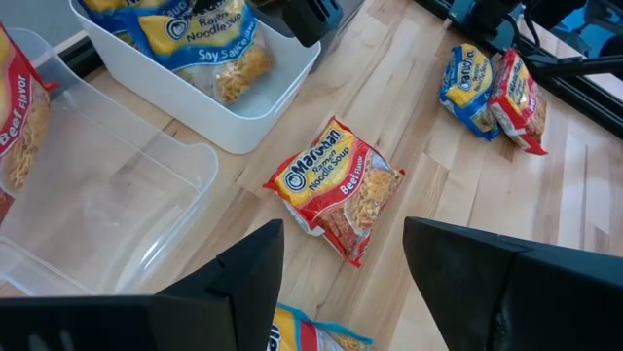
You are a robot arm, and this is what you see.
**Question:** How far back from the lens is the red Beef packet at (335,188)?
**Answer:** 12.6 in

